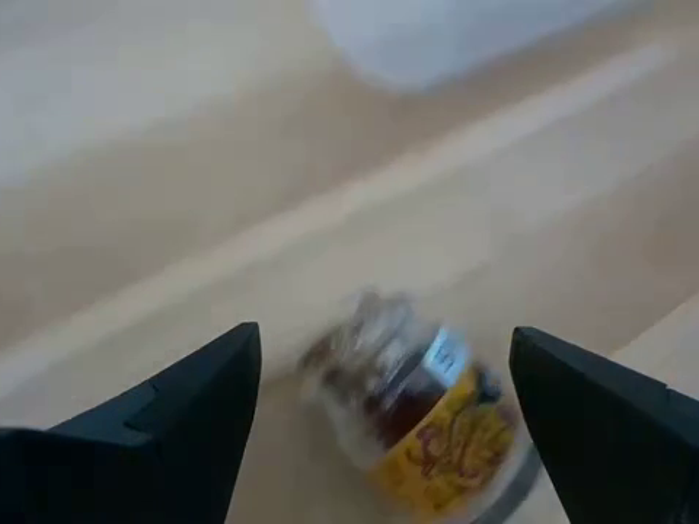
Pixel (345, 463) lies at roughly fourteen centimetres from the camera.
From the viewpoint of this photo, pixel (680, 198) is nineteen centimetres away.
Of pixel (181, 267) and pixel (558, 306), the camera is closer to pixel (181, 267).
In this photo, of pixel (444, 443) and pixel (318, 433), the more distant one is pixel (318, 433).
The depth of pixel (213, 472) is eight centimetres.
